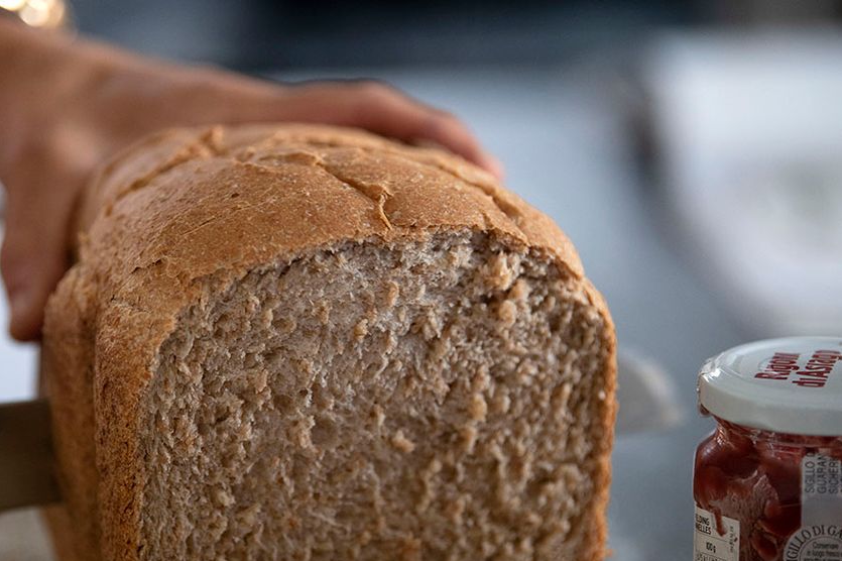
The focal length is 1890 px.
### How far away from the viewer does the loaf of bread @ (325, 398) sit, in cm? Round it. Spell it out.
Forty-seven centimetres.

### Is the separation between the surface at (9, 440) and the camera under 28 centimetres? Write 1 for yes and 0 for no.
0

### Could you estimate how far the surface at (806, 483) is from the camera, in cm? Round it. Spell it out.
Forty-three centimetres.

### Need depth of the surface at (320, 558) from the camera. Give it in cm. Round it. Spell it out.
Forty-eight centimetres.

